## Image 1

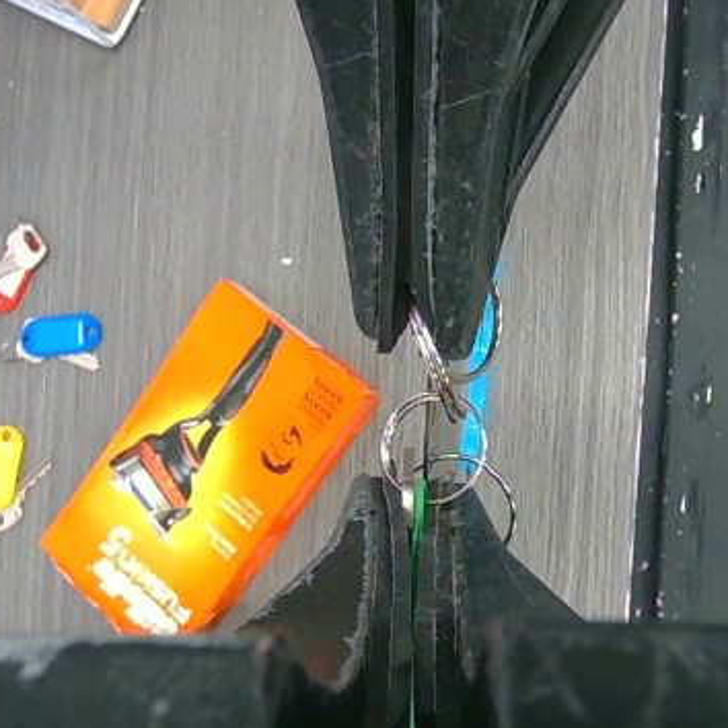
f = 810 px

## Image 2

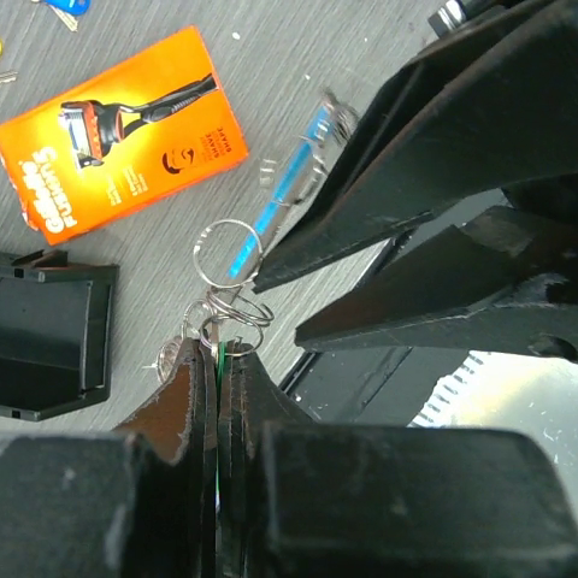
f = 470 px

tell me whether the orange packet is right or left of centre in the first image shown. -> Left
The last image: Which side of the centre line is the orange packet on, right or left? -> Left
